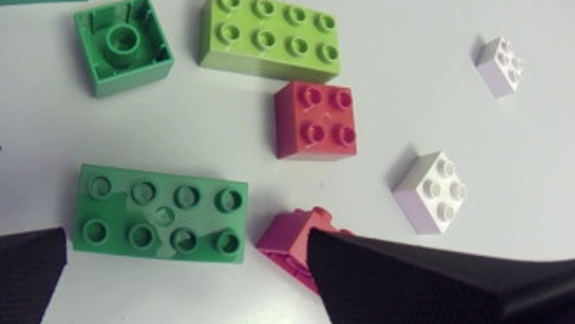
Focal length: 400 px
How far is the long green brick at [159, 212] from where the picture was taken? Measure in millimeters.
135mm or so.
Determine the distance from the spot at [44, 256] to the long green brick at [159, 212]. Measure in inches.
Just about 1.9in.
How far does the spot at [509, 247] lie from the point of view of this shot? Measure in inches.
I'd estimate 10.1in.
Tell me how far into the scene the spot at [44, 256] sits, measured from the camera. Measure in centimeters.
Depth: 9.0cm.
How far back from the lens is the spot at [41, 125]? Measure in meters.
About 0.136m.
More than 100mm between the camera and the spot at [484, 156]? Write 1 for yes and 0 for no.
1
